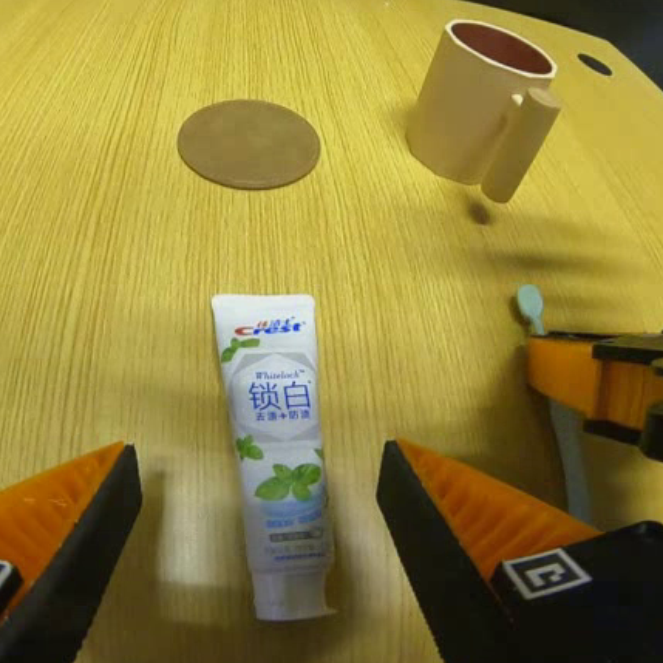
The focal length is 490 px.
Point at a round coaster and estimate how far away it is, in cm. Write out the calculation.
Location: (248, 141)
Endpoints: (176, 144), (319, 144)
Size in pixels = 319 - 176 = 143 px
True size ~ 9.1 cm
Depth = focal length * true size / size in pixels = 490 * 9.1 / 143 = 31.2 cm
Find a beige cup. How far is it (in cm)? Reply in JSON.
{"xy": [489, 110], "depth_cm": 25.4}
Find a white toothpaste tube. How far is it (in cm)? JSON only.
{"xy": [268, 350], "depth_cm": 18.9}
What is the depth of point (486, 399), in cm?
21.5
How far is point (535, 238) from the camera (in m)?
0.284
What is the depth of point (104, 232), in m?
0.251
